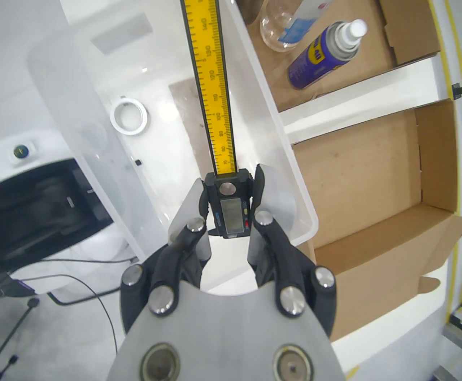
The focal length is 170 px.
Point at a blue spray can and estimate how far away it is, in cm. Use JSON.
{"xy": [336, 47], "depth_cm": 17.1}
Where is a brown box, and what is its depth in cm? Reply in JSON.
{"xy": [380, 180], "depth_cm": 32.0}
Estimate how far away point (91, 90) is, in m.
0.215
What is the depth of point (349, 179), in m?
0.309
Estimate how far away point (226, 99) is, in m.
0.100
